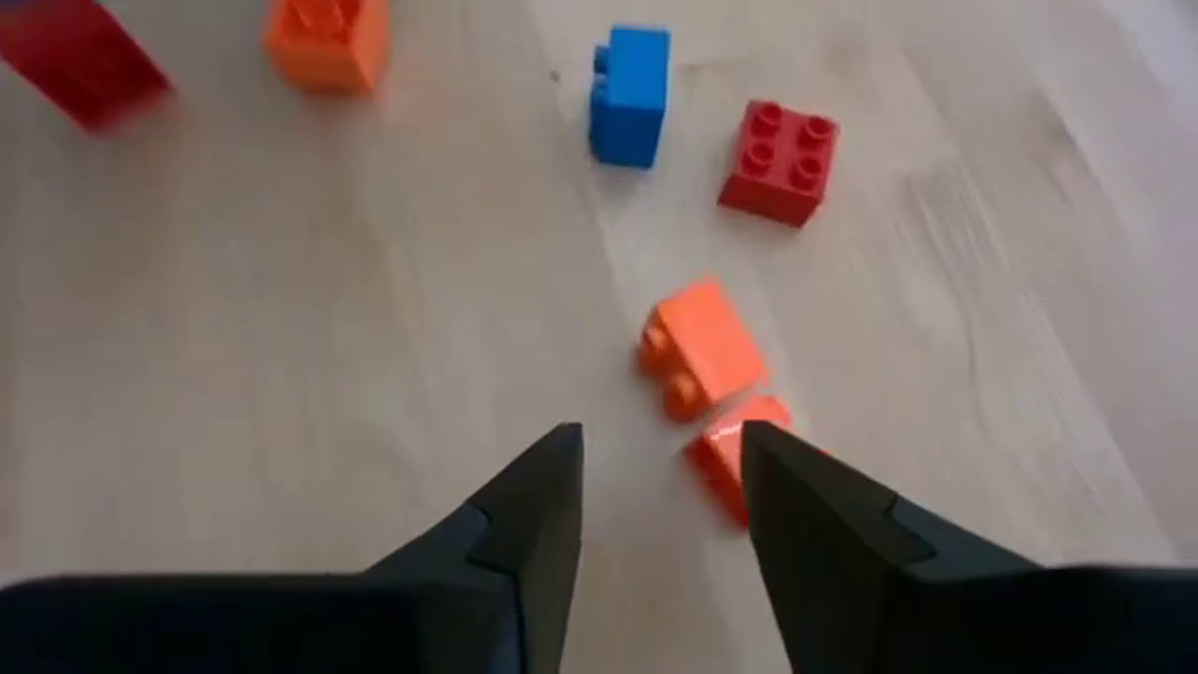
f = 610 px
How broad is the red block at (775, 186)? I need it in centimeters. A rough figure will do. 3 cm
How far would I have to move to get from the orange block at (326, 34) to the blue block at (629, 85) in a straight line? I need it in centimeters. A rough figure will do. 10 cm
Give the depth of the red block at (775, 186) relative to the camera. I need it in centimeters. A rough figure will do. 20 cm
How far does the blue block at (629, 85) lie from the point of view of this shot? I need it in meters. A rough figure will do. 0.19 m
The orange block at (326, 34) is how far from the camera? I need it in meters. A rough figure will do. 0.20 m
